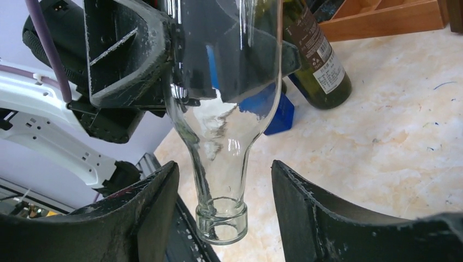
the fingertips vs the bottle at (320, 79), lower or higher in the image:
lower
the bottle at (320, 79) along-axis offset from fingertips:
0.202 m
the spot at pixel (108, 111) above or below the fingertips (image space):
above
